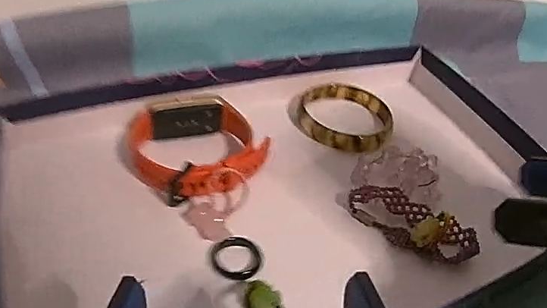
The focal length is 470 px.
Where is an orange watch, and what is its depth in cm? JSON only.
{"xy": [183, 117], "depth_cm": 25.8}
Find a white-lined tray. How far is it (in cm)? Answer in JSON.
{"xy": [78, 222], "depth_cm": 21.4}
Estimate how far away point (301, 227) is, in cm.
22.4
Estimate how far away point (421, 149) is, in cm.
28.0
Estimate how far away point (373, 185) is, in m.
0.24
